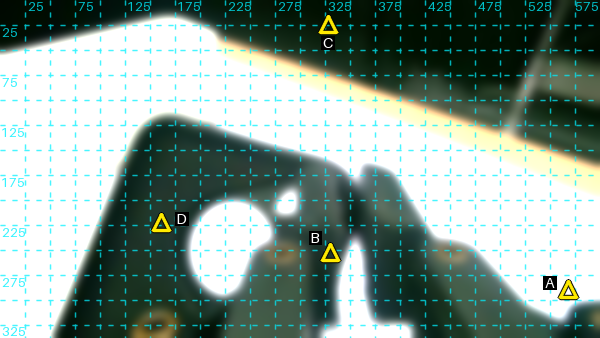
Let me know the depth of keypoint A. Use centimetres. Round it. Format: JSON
{"result_cm": 26}

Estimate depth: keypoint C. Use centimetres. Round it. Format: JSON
{"result_cm": 159}

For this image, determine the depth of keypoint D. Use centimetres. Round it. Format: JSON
{"result_cm": 9}

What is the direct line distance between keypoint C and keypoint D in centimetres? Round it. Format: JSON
{"result_cm": 163}

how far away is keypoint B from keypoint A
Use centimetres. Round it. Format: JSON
{"result_cm": 27}

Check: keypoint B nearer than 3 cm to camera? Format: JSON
{"result": false}

